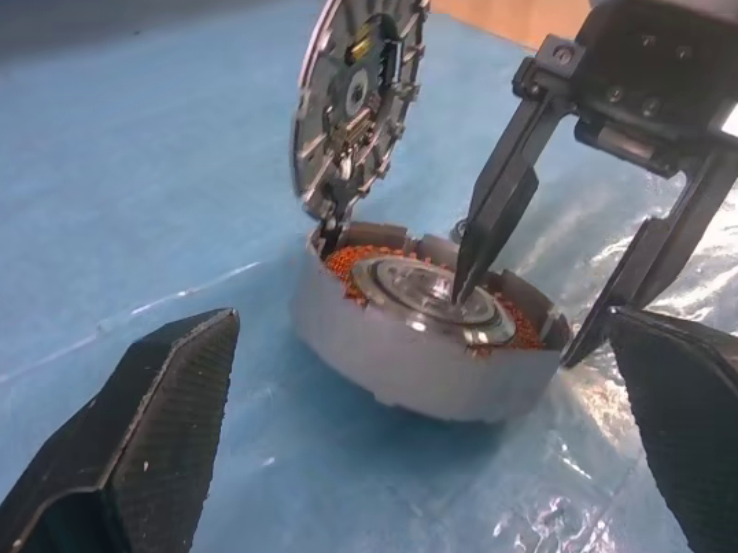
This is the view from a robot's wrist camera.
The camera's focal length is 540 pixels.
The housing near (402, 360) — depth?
0.156 metres.
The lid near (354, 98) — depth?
0.174 metres.
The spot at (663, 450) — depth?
0.084 metres.
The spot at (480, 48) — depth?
0.428 metres.
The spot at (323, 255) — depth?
0.194 metres.
